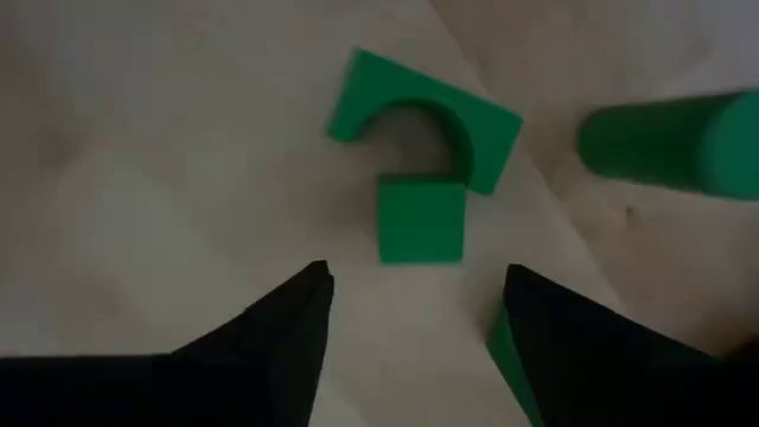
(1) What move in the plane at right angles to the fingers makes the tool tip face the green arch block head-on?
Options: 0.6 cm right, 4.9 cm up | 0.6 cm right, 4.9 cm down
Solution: 0.6 cm right, 4.9 cm up
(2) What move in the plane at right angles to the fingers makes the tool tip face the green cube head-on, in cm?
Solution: 0.2 cm right, 0.9 cm up
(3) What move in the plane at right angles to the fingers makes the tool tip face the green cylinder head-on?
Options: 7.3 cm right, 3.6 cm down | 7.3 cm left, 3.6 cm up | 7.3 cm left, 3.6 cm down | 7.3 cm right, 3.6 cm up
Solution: 7.3 cm right, 3.6 cm up
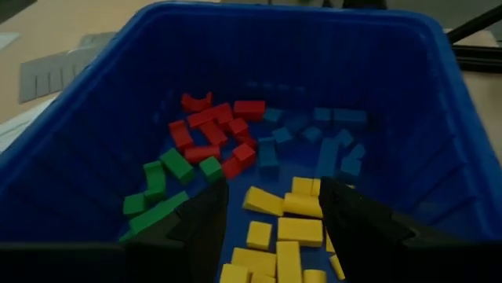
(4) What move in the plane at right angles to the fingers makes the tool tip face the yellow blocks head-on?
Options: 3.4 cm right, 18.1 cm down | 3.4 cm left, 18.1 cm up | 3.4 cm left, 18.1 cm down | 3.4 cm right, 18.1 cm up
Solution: 3.4 cm right, 18.1 cm down
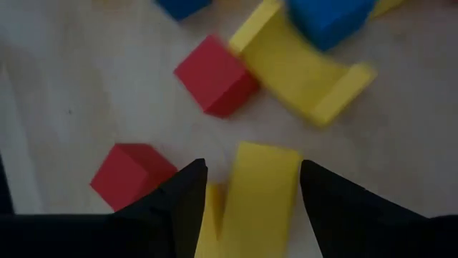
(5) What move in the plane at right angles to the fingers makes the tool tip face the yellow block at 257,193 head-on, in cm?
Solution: 0.1 cm right, 0.5 cm down
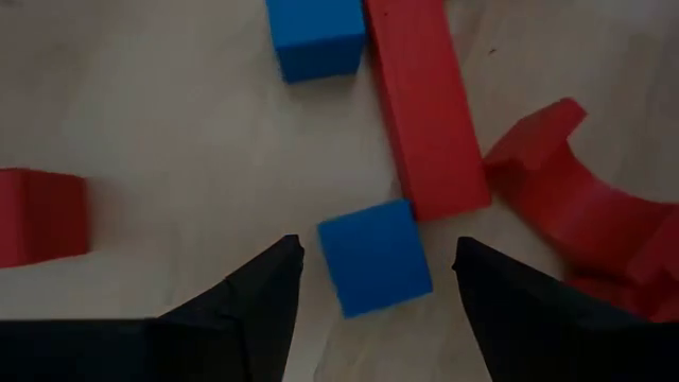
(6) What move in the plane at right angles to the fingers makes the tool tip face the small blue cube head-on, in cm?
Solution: 0.0 cm right, 0.4 cm down
